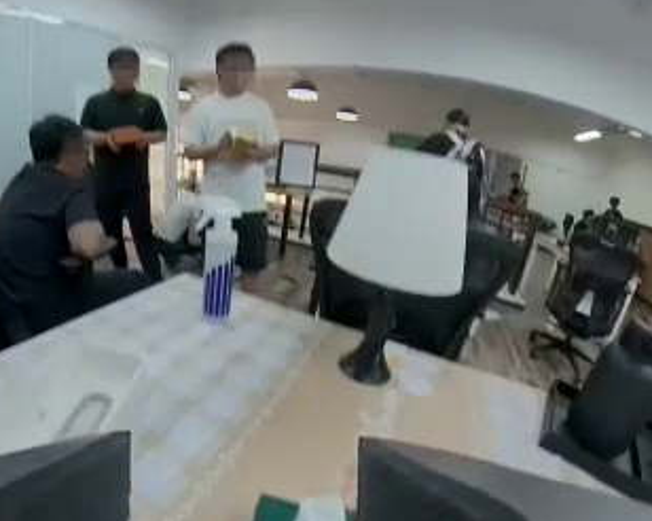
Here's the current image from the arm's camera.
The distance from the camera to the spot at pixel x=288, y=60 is 3.50 m.
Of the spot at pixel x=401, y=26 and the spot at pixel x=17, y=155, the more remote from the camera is the spot at pixel x=401, y=26.
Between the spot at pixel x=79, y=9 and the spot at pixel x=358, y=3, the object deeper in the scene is the spot at pixel x=358, y=3.
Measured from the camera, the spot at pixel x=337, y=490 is 0.33 m away.
